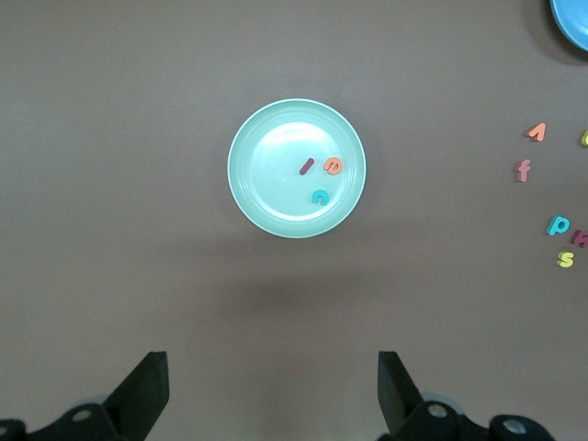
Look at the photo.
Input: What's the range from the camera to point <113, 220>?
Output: 54.1cm.
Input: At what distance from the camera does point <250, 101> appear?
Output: 51.4cm.
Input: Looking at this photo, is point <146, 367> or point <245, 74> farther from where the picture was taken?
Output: Point <245, 74>.
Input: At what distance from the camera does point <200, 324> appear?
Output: 57.3cm.
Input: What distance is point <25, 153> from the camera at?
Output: 52.1cm.
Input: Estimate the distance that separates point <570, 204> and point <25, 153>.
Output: 82.9cm.
